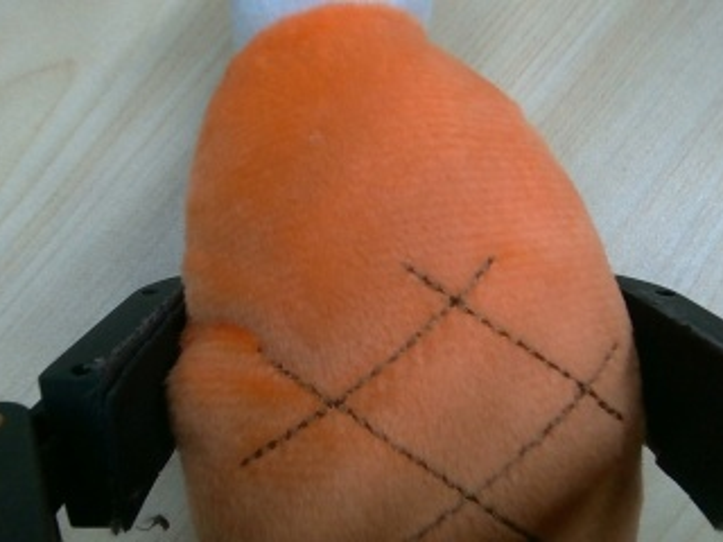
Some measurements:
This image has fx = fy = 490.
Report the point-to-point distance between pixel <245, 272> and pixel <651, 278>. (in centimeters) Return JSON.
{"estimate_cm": 9.9}

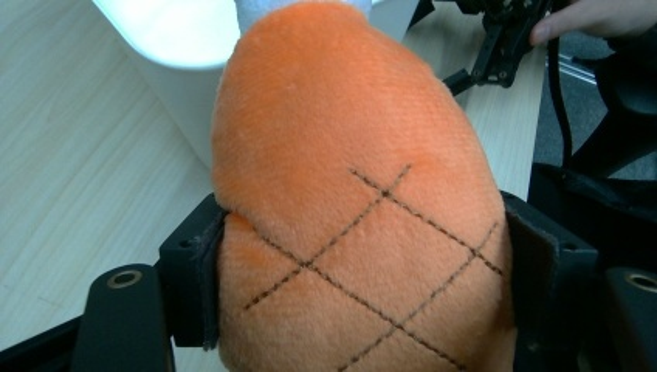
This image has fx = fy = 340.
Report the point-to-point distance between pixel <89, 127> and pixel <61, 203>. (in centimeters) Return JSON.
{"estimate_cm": 7.0}

